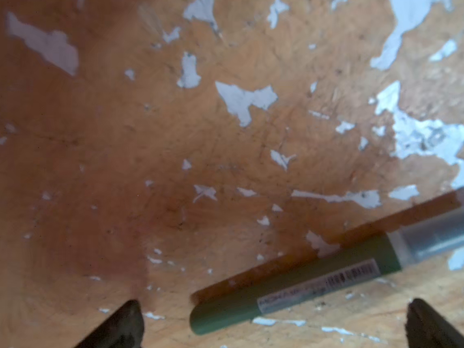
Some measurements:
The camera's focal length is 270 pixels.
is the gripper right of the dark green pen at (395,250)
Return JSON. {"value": false}
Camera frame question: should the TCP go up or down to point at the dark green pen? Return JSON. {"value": "up"}
